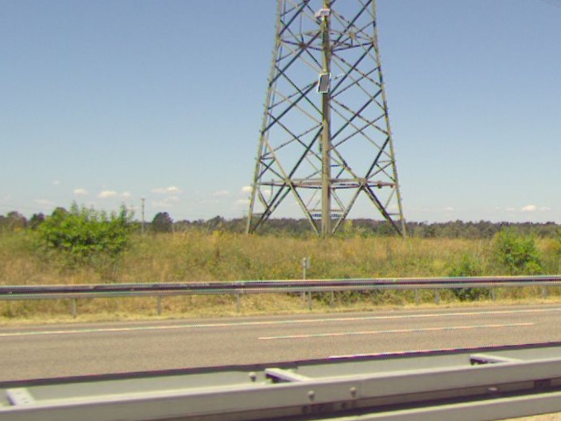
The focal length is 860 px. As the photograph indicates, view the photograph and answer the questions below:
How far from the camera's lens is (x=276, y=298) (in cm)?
2504

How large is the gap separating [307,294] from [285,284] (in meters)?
0.74

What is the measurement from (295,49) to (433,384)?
4217 cm

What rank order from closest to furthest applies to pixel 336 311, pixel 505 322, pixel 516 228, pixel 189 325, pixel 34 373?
pixel 34 373
pixel 505 322
pixel 189 325
pixel 336 311
pixel 516 228

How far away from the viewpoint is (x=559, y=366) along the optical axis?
4.71 meters

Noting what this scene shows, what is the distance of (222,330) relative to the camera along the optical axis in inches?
606

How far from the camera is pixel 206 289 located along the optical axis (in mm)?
25206

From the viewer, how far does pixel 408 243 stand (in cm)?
3032

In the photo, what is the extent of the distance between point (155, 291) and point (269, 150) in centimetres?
2411

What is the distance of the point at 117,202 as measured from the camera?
1088 inches

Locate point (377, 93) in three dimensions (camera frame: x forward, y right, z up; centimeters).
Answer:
(4637, 529, 609)

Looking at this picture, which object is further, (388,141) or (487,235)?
(388,141)

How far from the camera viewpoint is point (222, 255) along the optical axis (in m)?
27.0

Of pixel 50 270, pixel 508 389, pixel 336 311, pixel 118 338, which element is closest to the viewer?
pixel 508 389

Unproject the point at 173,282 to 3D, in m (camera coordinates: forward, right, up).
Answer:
(22.42, -2.55, -1.72)

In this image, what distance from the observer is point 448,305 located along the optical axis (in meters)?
20.8

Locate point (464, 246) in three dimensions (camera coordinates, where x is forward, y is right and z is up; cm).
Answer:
(3025, 657, -122)

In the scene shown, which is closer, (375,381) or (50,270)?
(375,381)

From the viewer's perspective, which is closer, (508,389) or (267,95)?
(508,389)

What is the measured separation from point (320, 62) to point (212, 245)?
24609 mm

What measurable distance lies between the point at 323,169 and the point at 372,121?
5775 millimetres

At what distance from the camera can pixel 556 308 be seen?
63.0 ft

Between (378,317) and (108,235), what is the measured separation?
38.1 feet
